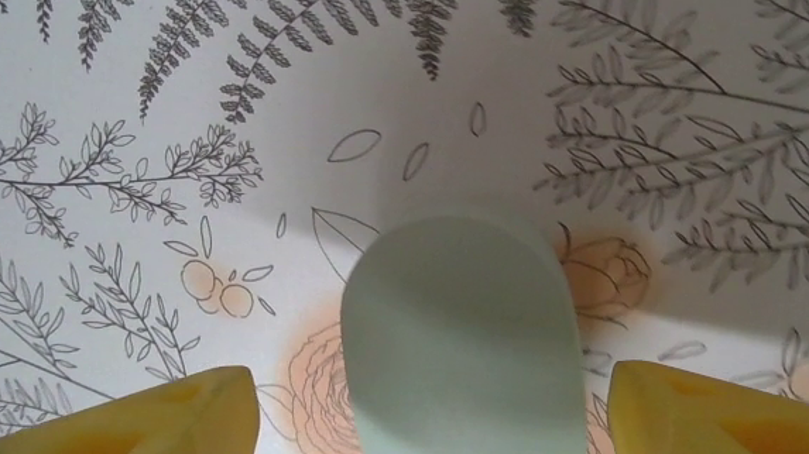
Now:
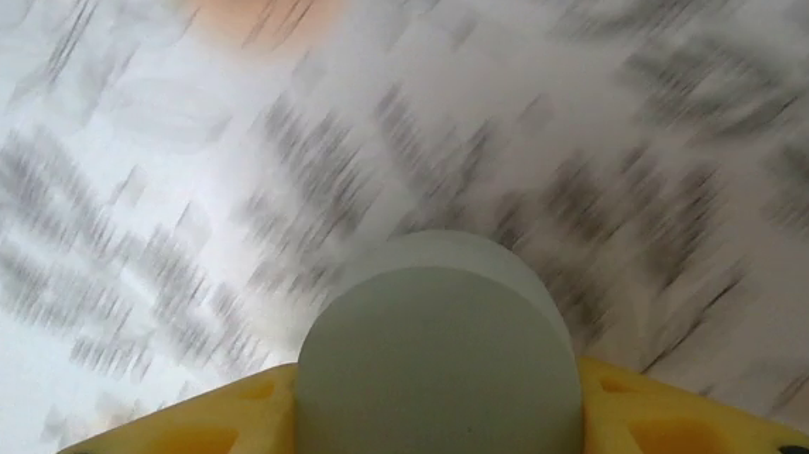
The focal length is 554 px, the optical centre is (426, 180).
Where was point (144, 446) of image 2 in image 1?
on the gripper
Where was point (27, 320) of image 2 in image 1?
out of view
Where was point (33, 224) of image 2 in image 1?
out of view
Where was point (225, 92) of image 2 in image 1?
out of view
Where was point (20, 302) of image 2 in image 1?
out of view
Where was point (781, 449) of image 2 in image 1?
on the gripper
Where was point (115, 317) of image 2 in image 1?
out of view
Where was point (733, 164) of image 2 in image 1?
out of view
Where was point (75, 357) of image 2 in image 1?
out of view
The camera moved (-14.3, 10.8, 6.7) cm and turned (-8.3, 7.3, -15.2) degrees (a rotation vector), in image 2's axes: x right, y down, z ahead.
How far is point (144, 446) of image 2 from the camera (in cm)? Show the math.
In image 1: it moves with the camera, so can't triangulate
Depth ≈ 6.5 cm
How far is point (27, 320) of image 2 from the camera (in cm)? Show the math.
In image 1: out of view, so can't triangulate
Depth ≈ 11.1 cm
